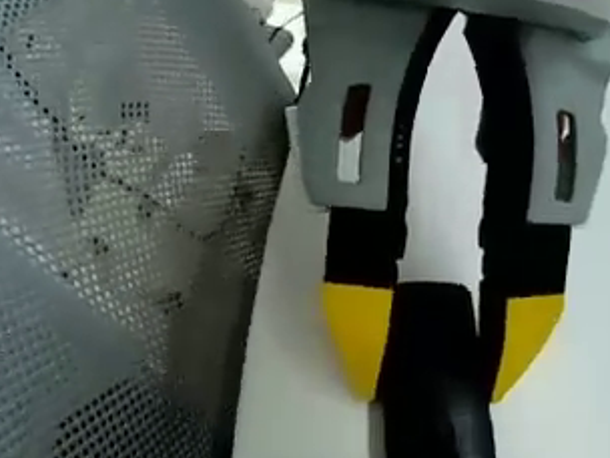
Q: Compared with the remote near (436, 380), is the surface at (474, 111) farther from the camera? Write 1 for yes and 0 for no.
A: 1
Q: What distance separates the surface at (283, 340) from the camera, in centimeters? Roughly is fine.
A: 16 centimeters or so.
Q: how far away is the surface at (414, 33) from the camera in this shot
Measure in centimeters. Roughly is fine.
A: Approximately 10 centimeters.
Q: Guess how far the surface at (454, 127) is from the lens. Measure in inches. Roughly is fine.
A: Roughly 10 inches.
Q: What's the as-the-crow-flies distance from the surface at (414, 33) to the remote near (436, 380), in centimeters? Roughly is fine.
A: They're about 11 centimeters apart.
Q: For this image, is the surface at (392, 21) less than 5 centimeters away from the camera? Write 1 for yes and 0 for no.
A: 0
